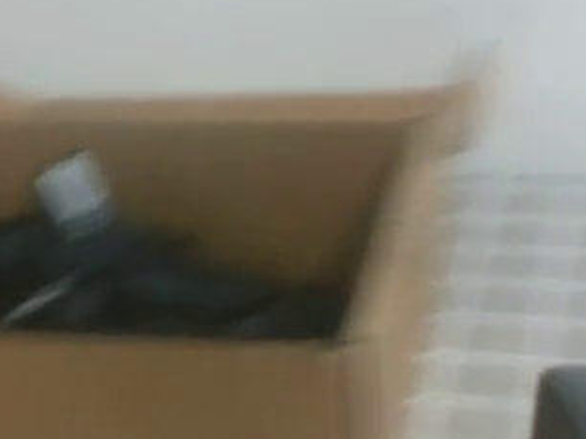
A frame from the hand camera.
- What distance separates the spot at pixel [367, 372] from the camera? Measure in cm. Spell it out.
- forty-four centimetres
- Based on this photo, what's the distance between the spot at pixel [413, 278] and the spot at pixel [261, 378]? Measure in cm. Spell it out.
- eleven centimetres
- The spot at pixel [507, 172] from the spot at pixel [367, 372], distance? Measure in cm. Spell it out.
- forty-one centimetres
- By what amount is the spot at pixel [137, 91] deeper than the spot at pixel [191, 370]? Measure in cm. Spell it out.
- thirty-nine centimetres
